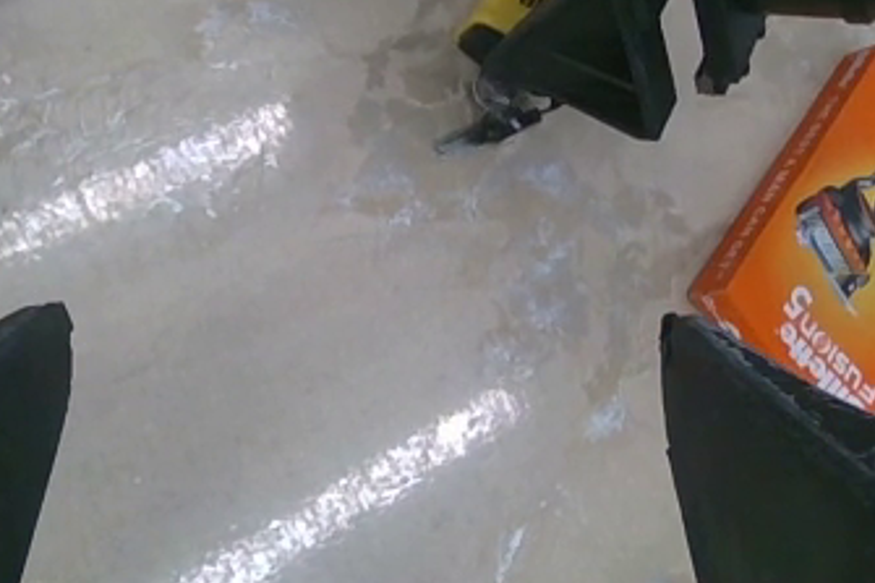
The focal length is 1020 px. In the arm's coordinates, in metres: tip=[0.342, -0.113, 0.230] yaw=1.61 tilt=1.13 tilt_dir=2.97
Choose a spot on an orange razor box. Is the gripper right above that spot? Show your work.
Orange razor box: at (837, 257)
Where the gripper would land: (124, 380)
Offset right in the image ≈ 0.310 m
Offset up in the image ≈ 0.059 m
Image right, in the arm's axes = (cos(yaw), sin(yaw)) = (cos(1.61), sin(1.61)) = (-0.039, 0.999)
Image up, in the arm's axes = (-sin(yaw), cos(yaw)) = (-0.999, -0.039)
Move = offset right * image right + offset up * image up = 0.310 * (-0.039, 0.999) + 0.059 * (-0.999, -0.039) = (-0.071, 0.307) m
New position = tip + move = (0.342, -0.113) + (-0.071, 0.307) = (0.271, 0.194) m
Distance to move = sqrt((-0.071)^2 + 0.307^2) = 0.315 m
Lined up (within 0.02 m)? 0.315 >= 0.02, so no
